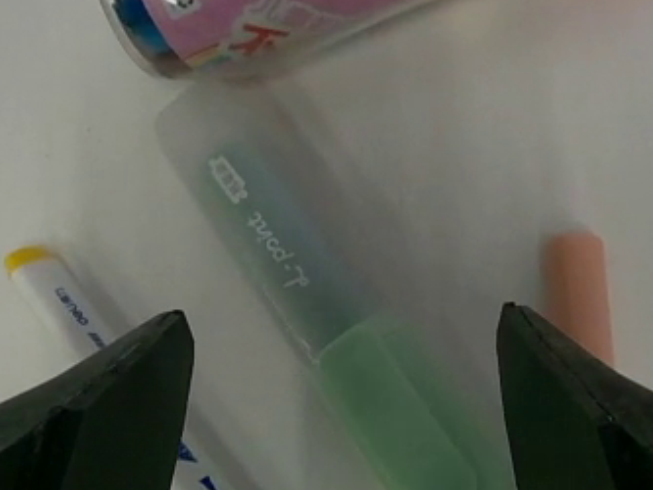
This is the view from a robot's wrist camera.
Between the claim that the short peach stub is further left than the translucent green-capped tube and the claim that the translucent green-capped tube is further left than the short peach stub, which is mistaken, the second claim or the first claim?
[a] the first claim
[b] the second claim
a
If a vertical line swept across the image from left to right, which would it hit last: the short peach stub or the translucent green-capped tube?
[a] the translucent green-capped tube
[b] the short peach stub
b
